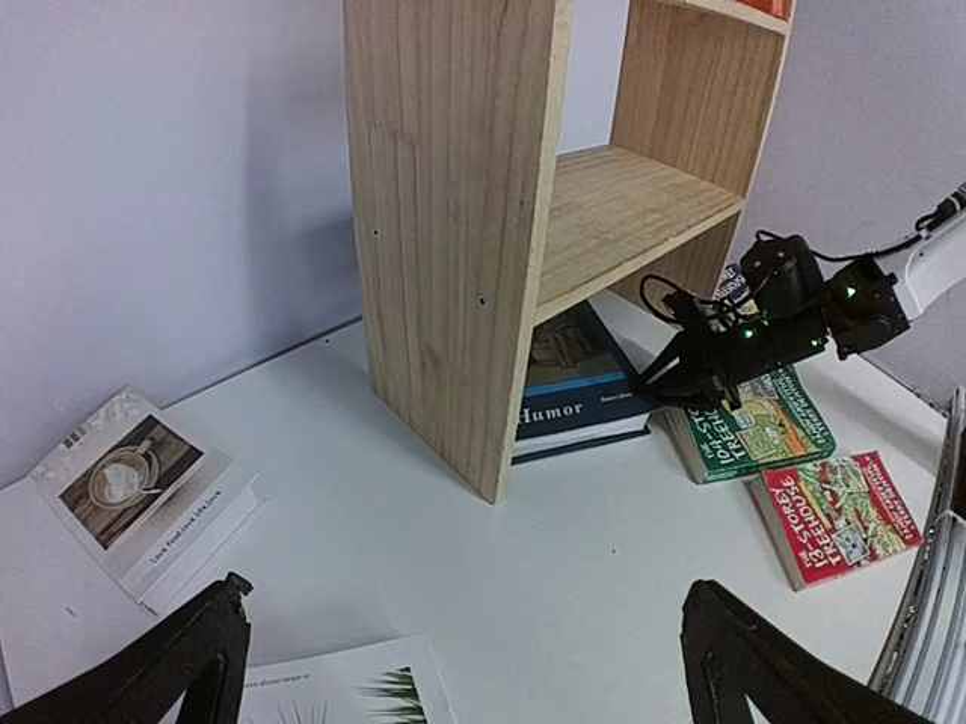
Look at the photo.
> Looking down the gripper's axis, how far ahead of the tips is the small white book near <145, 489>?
9.5 in.
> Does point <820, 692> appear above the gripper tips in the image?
No.
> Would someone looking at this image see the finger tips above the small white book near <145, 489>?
No.
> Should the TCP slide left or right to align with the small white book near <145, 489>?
Left.
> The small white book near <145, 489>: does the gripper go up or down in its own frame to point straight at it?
Down.
